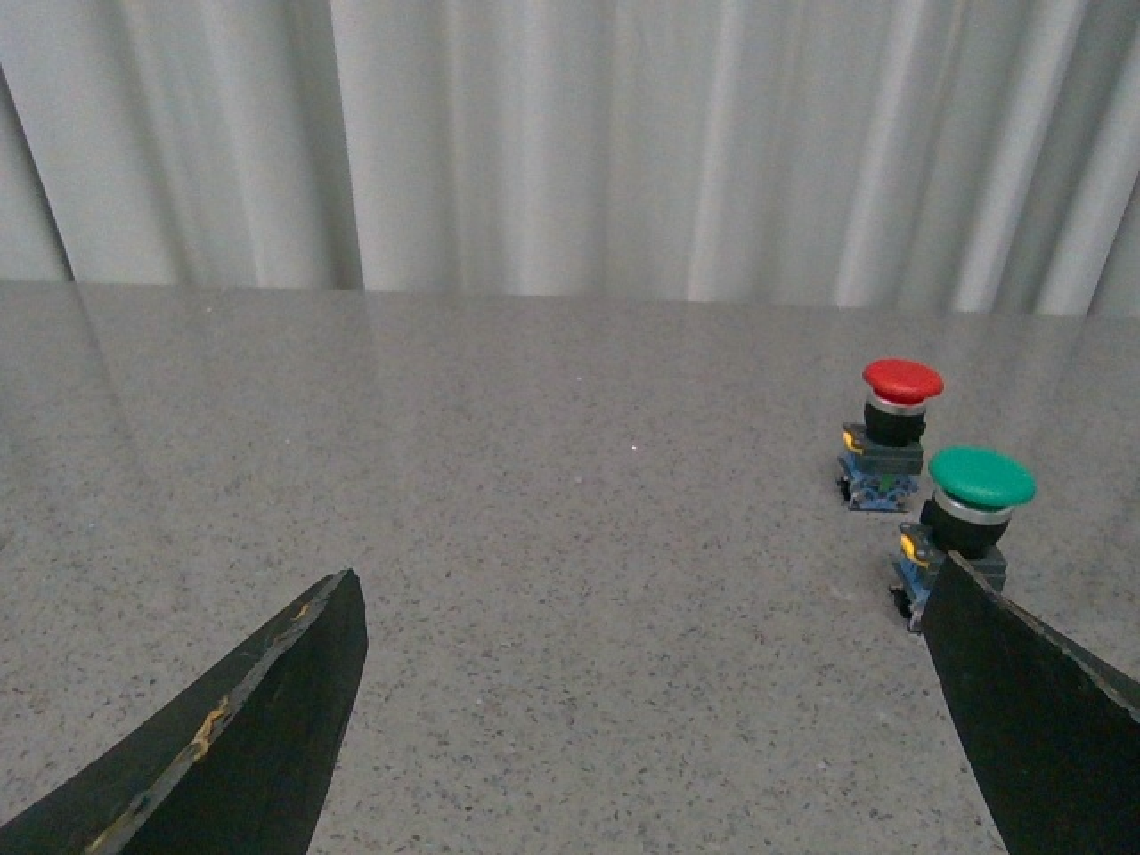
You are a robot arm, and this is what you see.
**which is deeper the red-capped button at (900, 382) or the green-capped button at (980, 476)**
The red-capped button.

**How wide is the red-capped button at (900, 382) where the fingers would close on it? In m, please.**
0.036m.

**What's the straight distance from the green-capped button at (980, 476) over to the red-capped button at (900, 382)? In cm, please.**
8.4cm.

